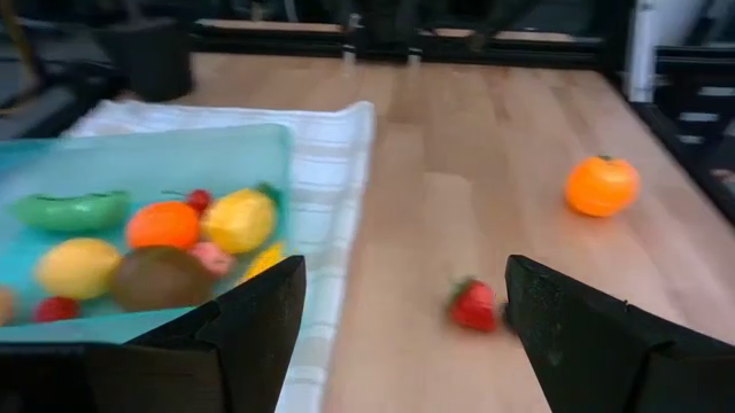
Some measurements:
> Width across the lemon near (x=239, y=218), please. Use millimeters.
It's about 54 millimeters across.
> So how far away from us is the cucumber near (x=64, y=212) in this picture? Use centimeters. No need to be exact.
Maybe 30 centimeters.
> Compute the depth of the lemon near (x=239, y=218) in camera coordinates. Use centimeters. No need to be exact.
Around 27 centimeters.
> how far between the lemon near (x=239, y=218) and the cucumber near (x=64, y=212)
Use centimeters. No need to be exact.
Around 15 centimeters, point to point.
